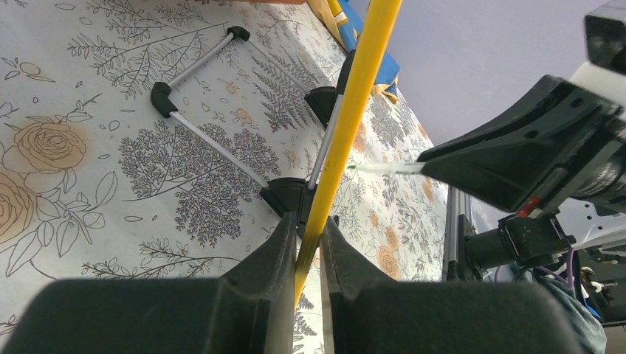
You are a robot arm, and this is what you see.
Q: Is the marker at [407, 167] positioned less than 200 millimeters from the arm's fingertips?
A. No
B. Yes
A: B. Yes
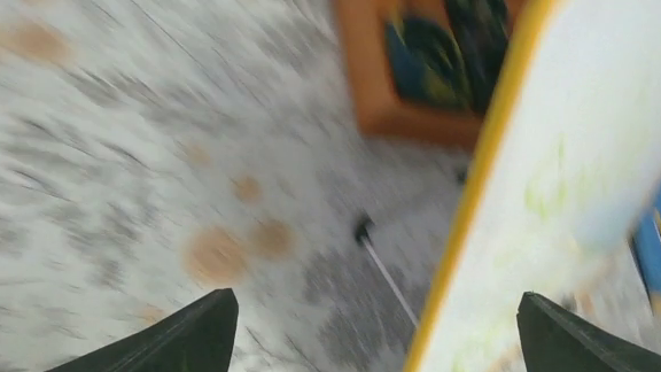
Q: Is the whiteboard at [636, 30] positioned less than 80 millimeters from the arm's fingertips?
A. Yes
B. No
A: B. No
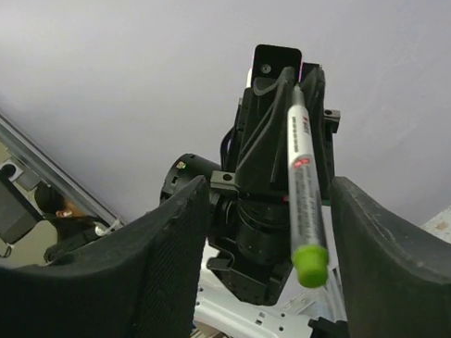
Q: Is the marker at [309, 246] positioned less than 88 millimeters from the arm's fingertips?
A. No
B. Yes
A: B. Yes
